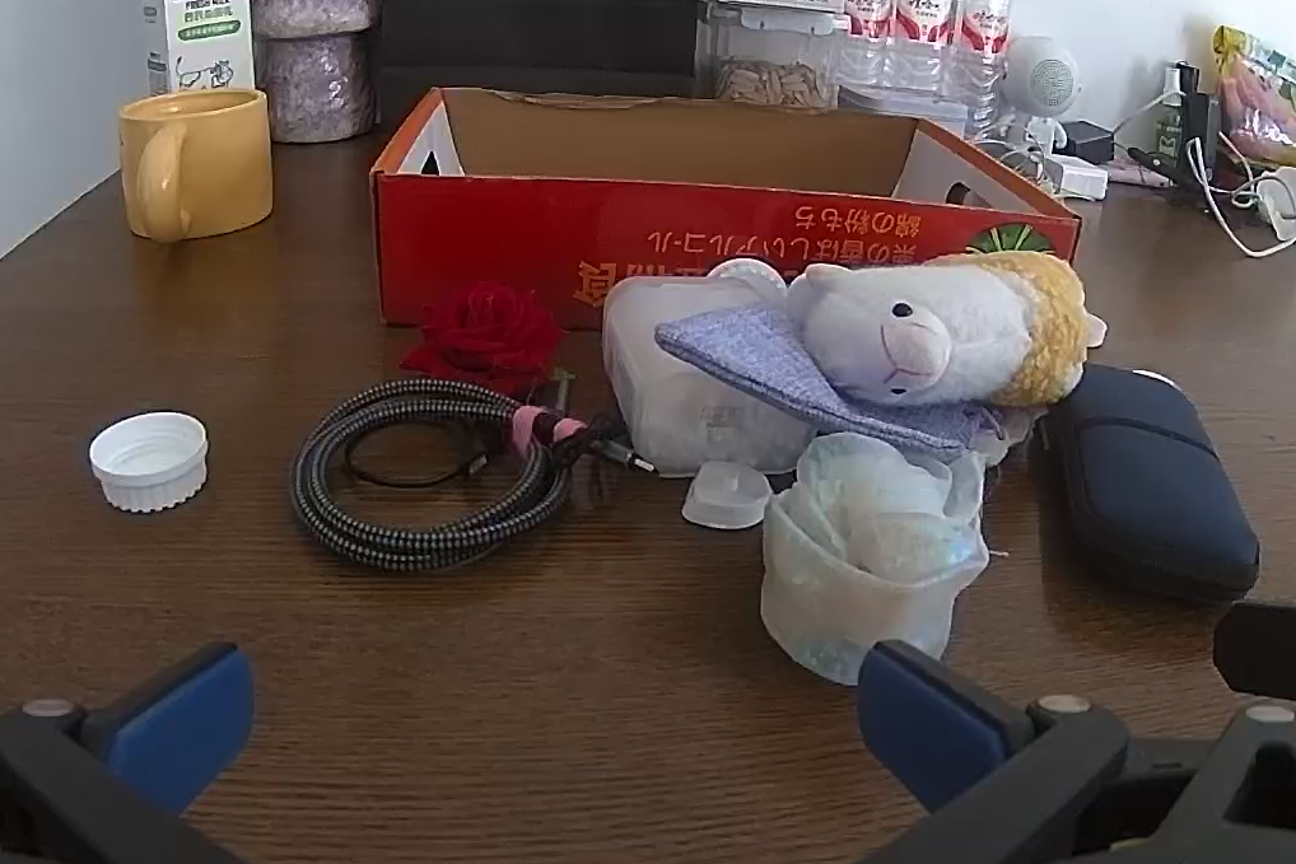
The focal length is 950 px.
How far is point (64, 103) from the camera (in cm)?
82.3
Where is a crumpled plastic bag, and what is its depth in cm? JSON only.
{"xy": [870, 565], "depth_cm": 21.0}
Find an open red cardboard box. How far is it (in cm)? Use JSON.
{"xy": [691, 228], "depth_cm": 39.6}
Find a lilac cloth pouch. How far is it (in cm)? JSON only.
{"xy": [768, 368], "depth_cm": 28.8}
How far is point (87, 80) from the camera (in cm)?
81.4
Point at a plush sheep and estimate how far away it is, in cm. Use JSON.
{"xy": [933, 330], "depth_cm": 29.4}
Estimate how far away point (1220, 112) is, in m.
0.817
